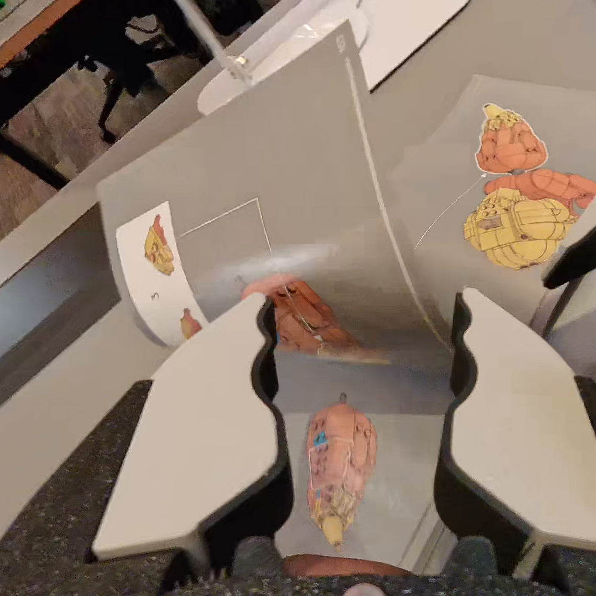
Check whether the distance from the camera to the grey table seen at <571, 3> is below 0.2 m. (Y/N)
N

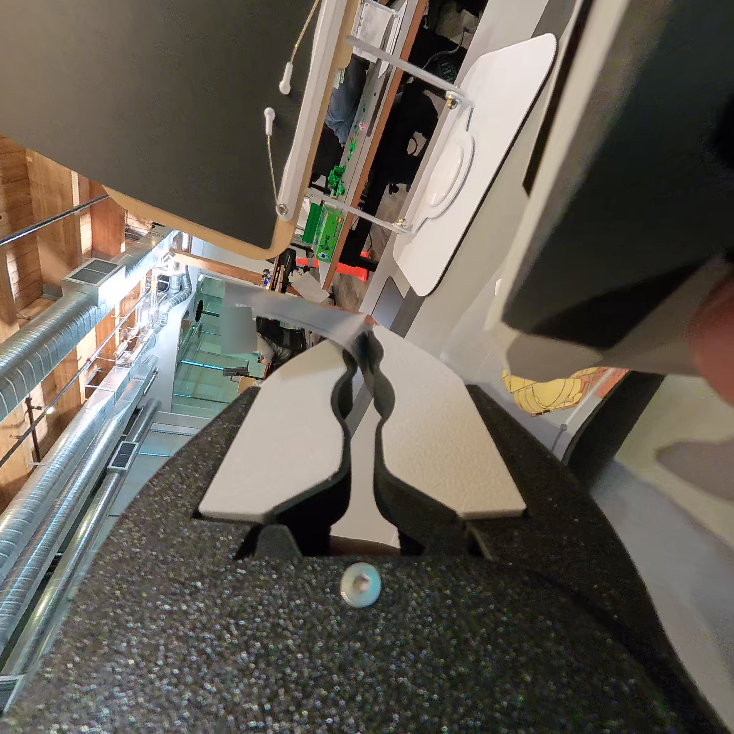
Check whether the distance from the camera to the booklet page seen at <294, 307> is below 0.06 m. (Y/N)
N

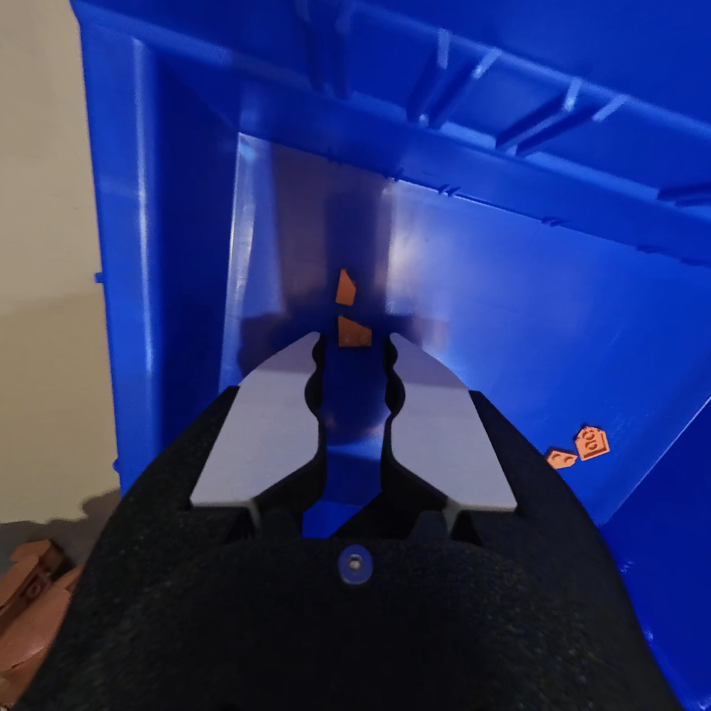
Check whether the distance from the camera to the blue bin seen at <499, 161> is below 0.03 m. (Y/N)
N

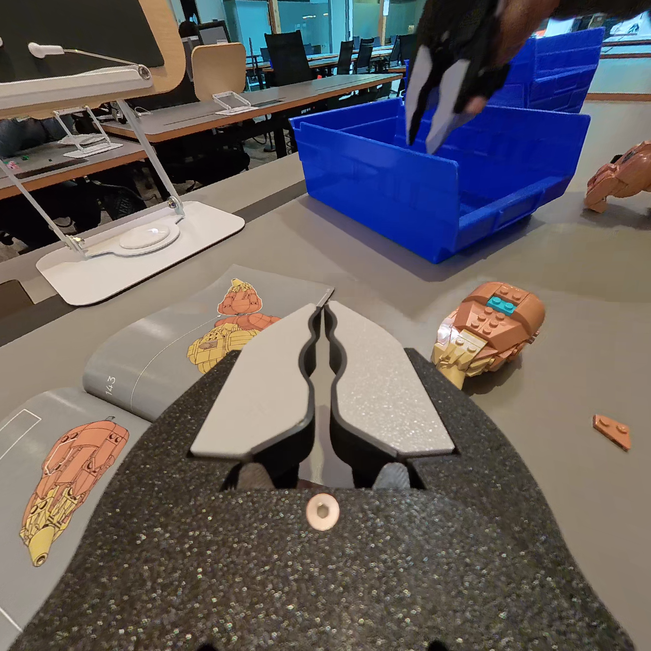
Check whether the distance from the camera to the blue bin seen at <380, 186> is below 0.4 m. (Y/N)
Y

